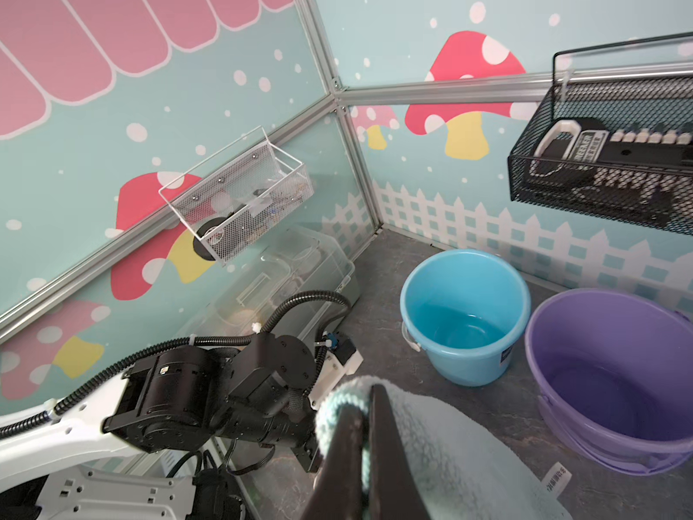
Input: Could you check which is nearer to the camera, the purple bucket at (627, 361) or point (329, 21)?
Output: purple bucket at (627, 361)
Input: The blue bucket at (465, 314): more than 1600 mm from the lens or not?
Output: nope
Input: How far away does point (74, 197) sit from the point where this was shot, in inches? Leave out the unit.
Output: 21.5
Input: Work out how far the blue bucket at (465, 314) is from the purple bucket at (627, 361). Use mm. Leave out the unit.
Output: 276
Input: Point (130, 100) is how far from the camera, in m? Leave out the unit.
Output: 0.552
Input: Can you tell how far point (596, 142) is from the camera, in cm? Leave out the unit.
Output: 37.5
